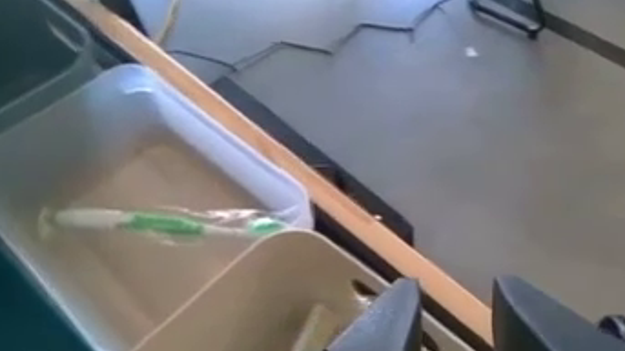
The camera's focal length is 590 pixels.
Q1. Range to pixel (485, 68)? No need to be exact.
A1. About 1.7 m

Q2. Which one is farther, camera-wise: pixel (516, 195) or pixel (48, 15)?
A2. Pixel (516, 195)

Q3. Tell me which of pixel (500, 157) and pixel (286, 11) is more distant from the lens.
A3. Pixel (286, 11)

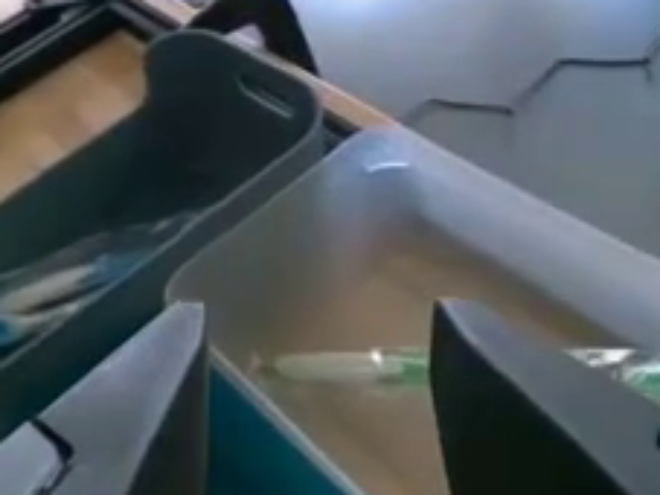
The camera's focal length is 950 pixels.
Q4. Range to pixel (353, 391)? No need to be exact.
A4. About 0.4 m

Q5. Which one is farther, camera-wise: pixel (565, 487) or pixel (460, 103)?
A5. Pixel (460, 103)

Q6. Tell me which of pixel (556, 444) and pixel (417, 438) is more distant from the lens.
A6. Pixel (417, 438)

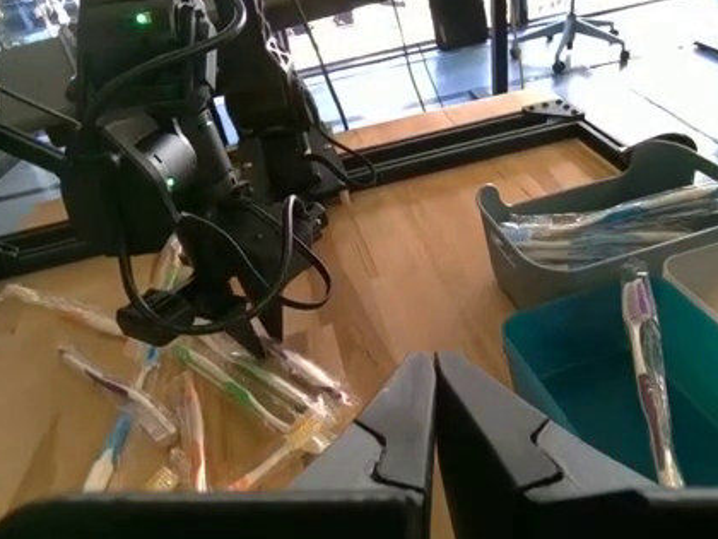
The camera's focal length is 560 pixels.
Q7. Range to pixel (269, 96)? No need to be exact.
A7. About 0.6 m

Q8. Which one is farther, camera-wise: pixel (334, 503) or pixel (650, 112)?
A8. Pixel (650, 112)

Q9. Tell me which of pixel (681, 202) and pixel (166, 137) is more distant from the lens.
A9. Pixel (681, 202)

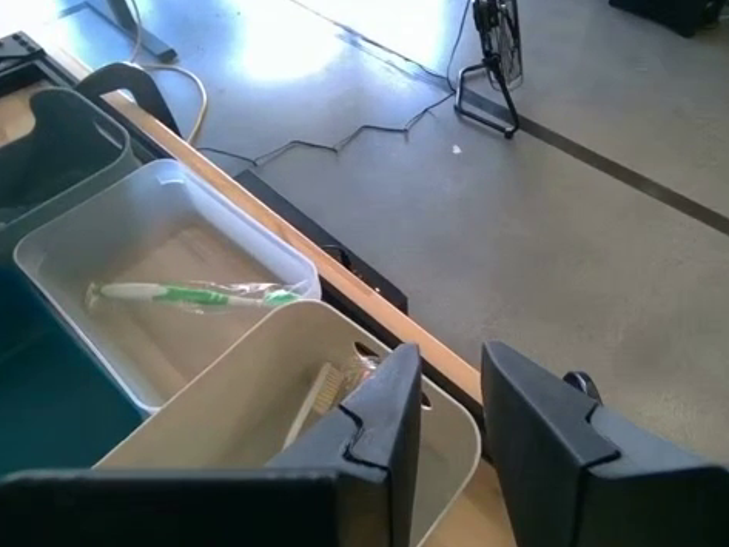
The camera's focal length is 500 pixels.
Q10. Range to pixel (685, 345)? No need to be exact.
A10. About 1.2 m

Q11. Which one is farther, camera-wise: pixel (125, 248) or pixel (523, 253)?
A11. Pixel (523, 253)

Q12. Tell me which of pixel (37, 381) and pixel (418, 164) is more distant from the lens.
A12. Pixel (418, 164)

